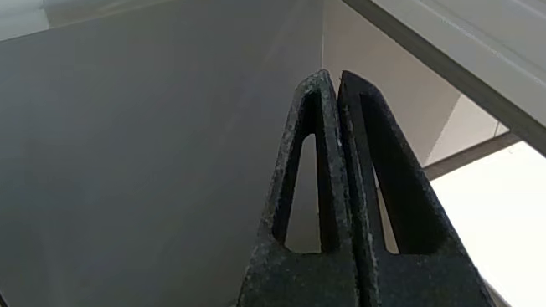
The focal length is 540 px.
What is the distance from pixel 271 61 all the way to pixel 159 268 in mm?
431

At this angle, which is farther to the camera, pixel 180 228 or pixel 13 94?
pixel 180 228

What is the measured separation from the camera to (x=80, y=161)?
77.5cm

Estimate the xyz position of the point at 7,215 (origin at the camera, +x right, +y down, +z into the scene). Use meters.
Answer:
(-0.365, 0.084, 0.776)

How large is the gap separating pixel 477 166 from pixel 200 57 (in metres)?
0.97

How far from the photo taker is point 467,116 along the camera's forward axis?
130.8 cm

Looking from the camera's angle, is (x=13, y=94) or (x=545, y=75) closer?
(x=545, y=75)

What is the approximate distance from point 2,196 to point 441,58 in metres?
0.60

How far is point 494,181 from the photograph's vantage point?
1423 mm

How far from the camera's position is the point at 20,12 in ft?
2.18

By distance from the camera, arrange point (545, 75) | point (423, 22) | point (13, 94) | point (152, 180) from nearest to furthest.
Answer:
point (545, 75) < point (423, 22) < point (13, 94) < point (152, 180)

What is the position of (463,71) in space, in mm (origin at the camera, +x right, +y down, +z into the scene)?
(174, -75, 484)

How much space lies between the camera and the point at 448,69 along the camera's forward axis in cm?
50.0

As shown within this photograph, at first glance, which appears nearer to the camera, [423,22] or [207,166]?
[423,22]

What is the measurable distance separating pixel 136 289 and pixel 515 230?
2.929 feet

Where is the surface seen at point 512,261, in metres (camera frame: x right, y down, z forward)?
(0.557, 0.247, 1.265)

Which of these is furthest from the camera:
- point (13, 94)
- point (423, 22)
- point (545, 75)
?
point (13, 94)

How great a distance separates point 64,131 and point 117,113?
0.234 ft

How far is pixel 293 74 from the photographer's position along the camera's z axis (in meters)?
0.85

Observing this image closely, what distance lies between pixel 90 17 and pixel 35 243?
14.48 inches

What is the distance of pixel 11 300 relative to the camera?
2.885 feet

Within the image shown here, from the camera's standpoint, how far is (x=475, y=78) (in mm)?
473

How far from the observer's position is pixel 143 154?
817 millimetres
